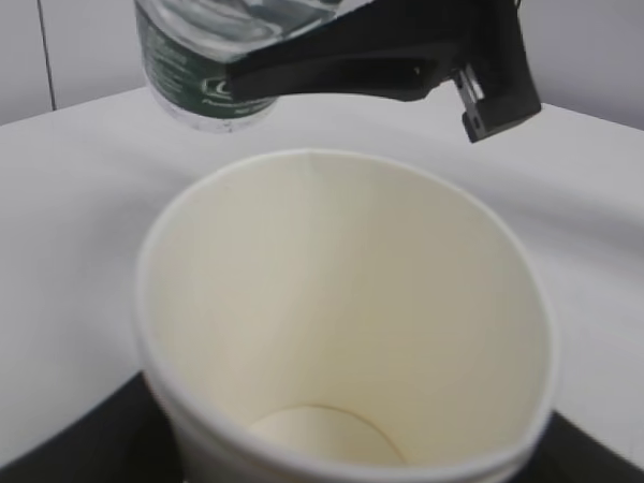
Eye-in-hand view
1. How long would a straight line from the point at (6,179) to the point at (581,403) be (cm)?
Approx. 32.0 centimeters
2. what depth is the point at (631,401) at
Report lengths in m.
Approx. 0.229 meters
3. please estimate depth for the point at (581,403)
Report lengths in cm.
Approx. 22.5 centimeters
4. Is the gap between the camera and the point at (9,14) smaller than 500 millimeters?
Yes
